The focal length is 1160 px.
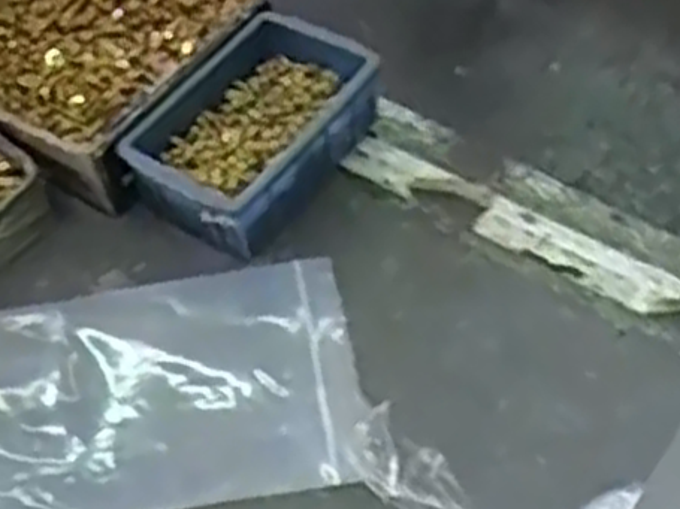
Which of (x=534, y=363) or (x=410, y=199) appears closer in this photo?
(x=534, y=363)

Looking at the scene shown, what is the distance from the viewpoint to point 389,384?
0.609 m

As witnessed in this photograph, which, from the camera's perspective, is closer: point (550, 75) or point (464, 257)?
point (464, 257)

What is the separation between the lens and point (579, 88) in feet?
2.473

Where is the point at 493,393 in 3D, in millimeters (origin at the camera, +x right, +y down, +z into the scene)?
(81, 73, 615)

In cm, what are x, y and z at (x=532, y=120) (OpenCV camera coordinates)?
(12.0, -8.4, 74.0)

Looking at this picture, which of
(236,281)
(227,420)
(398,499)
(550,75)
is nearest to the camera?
(398,499)

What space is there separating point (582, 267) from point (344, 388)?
0.157 metres

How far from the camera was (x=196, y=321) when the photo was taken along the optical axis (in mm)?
644

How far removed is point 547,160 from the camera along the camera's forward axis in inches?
28.30

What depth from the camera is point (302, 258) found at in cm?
67.9

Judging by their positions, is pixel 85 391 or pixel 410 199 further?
pixel 410 199

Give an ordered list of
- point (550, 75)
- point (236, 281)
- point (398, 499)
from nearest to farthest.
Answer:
point (398, 499) < point (236, 281) < point (550, 75)

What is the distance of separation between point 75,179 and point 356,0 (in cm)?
27.7

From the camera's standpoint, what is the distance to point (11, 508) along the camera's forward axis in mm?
568

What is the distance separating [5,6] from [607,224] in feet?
1.457

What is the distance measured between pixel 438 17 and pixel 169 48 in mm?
191

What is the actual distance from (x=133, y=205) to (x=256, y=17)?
0.468 ft

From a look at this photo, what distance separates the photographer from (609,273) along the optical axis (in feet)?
2.134

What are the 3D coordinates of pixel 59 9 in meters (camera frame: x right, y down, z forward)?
(-0.200, -0.175, 0.822)

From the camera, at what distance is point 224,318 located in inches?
25.41

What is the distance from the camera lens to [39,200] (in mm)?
697

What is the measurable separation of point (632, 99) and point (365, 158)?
172 mm
